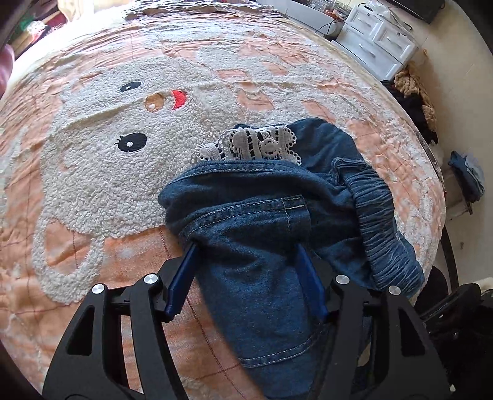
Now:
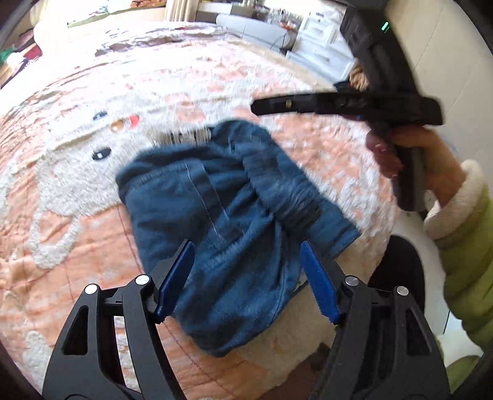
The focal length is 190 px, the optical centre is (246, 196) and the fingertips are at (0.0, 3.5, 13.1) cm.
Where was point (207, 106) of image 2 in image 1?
[273, 93]
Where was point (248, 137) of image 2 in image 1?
[337, 148]
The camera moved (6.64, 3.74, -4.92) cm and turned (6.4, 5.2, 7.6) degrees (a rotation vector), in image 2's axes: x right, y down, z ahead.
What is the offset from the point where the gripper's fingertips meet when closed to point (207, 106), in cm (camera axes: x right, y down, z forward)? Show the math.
Match in image 1: (273, 93)
Lens distortion: too large to triangulate
Depth: about 29.9 cm
Right of the camera: about -6.7 cm
Down from the camera: about -15.7 cm
Offset = (right, down, depth) - fingertips = (-6.7, -15.7, 29.9) - (0.0, 3.5, 13.1) = (-6.7, -19.2, 16.8) cm
Between the fingers? no
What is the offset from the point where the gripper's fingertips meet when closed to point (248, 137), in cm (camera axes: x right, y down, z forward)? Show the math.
Match in image 1: (337, 148)
Lens distortion: too large to triangulate
Depth: about 23.6 cm
Right of the camera: about 0.4 cm
Down from the camera: about -7.6 cm
Offset = (right, down, depth) - fingertips = (0.4, -7.6, 23.6) - (0.0, 3.5, 13.1) = (0.4, -11.1, 10.5) cm
Between the fingers? no
